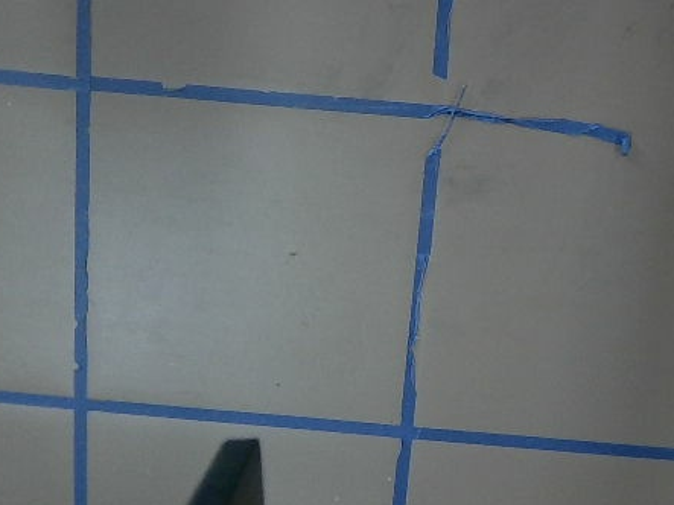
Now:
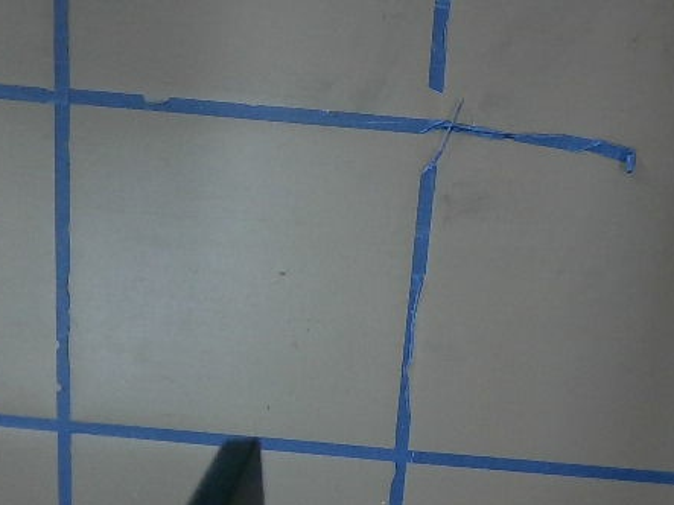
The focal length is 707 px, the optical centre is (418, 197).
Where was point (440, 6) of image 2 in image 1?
out of view
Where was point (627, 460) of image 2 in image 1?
[626, 436]
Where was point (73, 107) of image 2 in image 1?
[94, 94]
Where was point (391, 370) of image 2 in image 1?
[397, 348]
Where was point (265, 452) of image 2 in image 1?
[274, 435]
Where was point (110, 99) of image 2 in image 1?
[129, 86]
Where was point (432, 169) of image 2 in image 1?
[437, 153]
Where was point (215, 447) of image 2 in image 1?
[226, 425]
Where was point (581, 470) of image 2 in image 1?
[582, 447]
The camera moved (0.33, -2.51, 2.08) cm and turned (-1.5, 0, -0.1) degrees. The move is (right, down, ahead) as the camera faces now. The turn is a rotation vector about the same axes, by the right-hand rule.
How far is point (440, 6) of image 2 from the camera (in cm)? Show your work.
Same point in image 1: out of view, so can't triangulate
Estimated depth ≈ 45.0 cm
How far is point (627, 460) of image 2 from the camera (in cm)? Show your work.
Same point in image 1: (626, 436)
Lens distortion: small
With the camera's turn undone = (626, 436) rotated by (1.5, 0, 0.1) degrees = (624, 416)
Parallax in y = 416 - 460 = -44 px
Pixels from centre = 416 - 197 = 219 px
Depth = (focal length × move down - pixels from centre × move ahead) / parallax = (707 × (-2.51) - 219 × 2.08) / (-44) = (-1774.57 - 455.52) / (-44) = -2230.09 / (-44) = 50.7 cm
